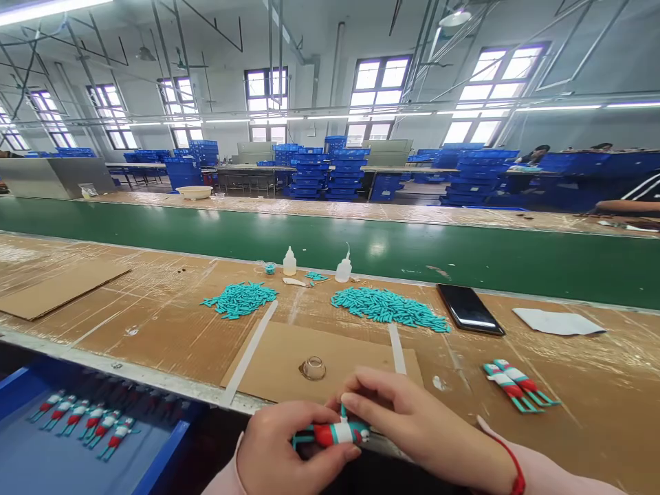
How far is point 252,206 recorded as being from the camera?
51.76 inches

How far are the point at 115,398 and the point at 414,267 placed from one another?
0.909 meters

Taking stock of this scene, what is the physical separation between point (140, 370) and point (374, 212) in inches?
51.25

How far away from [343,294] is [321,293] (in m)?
0.051

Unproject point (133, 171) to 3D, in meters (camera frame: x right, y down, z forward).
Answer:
(-6.086, -3.164, 5.572)

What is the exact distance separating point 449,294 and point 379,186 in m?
4.266

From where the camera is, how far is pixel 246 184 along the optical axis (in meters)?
4.522

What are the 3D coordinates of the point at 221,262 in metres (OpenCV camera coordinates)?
(-0.338, 0.061, 0.623)

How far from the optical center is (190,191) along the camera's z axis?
1.411 m

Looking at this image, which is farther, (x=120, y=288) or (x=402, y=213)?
(x=402, y=213)

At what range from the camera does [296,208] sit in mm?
1341

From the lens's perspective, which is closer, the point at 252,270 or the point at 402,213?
the point at 252,270

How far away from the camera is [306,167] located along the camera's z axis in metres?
3.763

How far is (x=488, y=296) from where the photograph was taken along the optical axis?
2.057 ft

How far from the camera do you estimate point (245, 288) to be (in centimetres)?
50.2

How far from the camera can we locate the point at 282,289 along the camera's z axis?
53.3 centimetres

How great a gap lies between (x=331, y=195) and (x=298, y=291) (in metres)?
3.644

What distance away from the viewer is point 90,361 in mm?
286

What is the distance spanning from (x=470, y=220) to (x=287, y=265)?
1.096 meters

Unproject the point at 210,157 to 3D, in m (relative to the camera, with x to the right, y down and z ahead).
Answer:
(-2.589, -2.589, 4.274)
